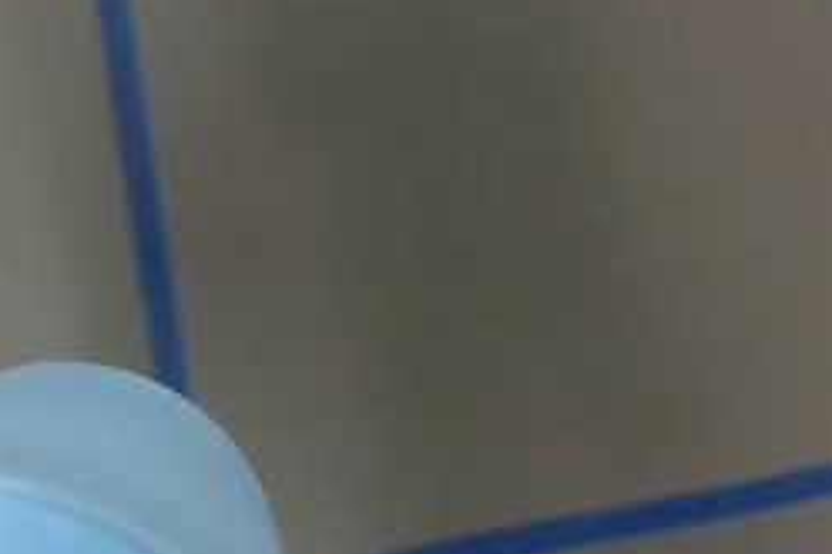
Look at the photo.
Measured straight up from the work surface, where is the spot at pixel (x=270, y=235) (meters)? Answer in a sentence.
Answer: It's 0.000 metres up.
